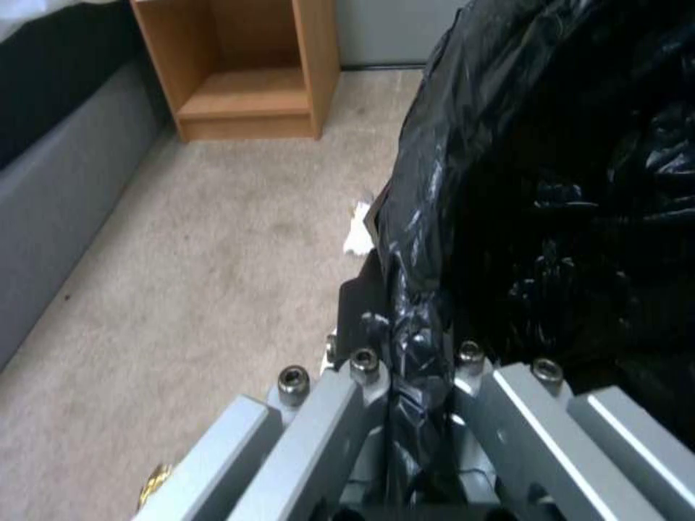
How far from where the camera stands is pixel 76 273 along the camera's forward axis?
717 millimetres

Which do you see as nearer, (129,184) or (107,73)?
(107,73)

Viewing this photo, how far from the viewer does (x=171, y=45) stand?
2.923 ft

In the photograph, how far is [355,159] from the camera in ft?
2.672

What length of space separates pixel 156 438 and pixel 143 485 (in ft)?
0.162

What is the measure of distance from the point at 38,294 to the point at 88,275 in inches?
3.28

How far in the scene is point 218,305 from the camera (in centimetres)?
62.5

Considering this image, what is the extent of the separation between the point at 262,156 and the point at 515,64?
82.7 centimetres

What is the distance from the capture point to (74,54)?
678 millimetres

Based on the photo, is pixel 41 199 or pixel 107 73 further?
pixel 107 73

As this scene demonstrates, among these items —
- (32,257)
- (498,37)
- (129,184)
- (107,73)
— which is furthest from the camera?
(129,184)

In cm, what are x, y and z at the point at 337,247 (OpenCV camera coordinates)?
(-1.6, -2.5, 66.3)

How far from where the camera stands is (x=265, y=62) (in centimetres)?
104.6

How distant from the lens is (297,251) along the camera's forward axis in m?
0.674

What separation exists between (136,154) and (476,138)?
39.35 inches

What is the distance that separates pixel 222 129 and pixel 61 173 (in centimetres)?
36.9

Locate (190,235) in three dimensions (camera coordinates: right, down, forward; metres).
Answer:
(-0.330, -0.047, 0.743)

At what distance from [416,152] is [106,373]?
2.092 ft

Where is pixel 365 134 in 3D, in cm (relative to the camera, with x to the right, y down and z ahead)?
(4.7, -24.1, 86.9)

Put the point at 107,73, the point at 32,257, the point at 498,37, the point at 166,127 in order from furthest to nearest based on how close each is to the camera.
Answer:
the point at 166,127
the point at 107,73
the point at 32,257
the point at 498,37

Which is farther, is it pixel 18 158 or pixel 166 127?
pixel 166 127

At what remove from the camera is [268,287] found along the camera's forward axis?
631 millimetres

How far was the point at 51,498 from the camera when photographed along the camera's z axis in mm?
469
